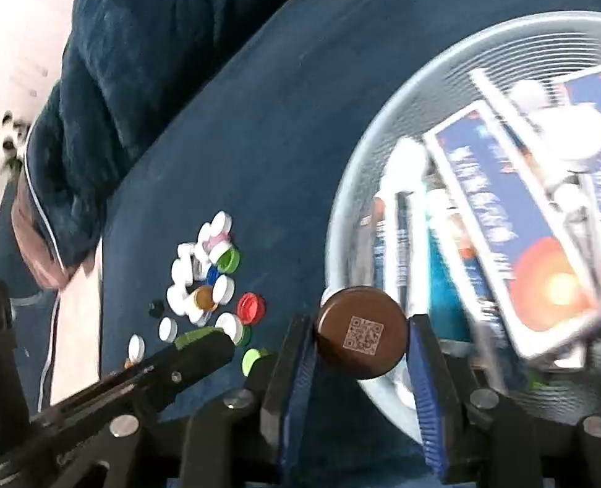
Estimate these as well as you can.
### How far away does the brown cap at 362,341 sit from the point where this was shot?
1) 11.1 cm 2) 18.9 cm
1) 11.1 cm

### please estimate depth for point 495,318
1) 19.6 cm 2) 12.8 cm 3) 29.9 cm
2) 12.8 cm

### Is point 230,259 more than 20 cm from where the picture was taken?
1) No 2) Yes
2) Yes

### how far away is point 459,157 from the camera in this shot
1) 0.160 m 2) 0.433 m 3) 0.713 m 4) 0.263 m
1) 0.160 m

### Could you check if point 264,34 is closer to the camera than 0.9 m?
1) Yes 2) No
1) Yes

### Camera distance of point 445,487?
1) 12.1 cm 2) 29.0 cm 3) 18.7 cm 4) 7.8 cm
3) 18.7 cm

